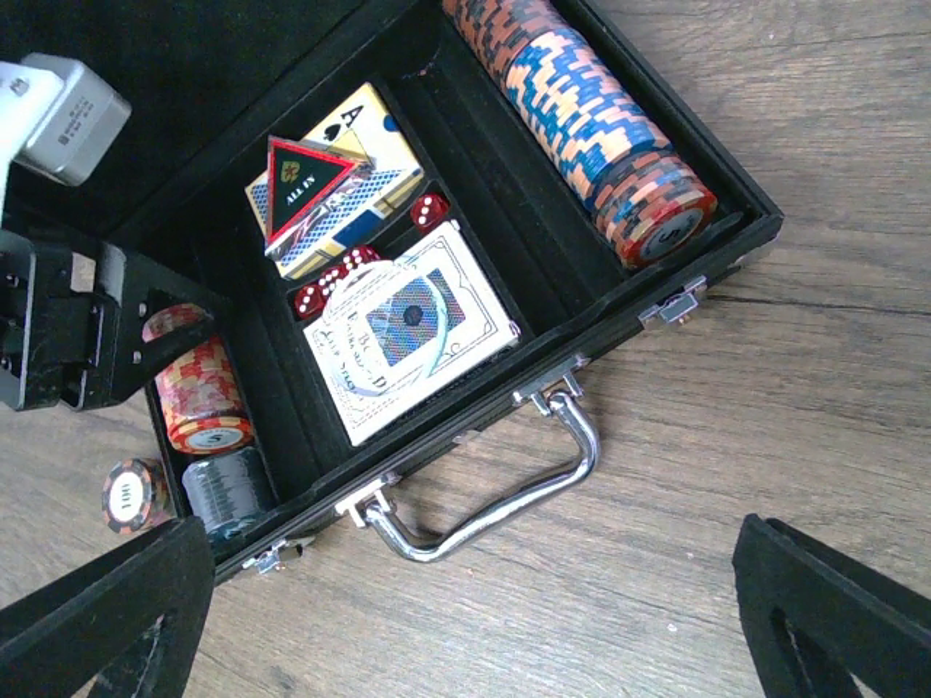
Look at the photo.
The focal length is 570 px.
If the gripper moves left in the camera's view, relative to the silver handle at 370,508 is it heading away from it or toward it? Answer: toward it
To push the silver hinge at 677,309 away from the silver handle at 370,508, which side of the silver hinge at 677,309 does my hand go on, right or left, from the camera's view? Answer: left
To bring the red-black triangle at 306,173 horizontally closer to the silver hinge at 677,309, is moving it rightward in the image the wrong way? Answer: no
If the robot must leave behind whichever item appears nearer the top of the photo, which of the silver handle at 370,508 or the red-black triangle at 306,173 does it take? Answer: the silver handle
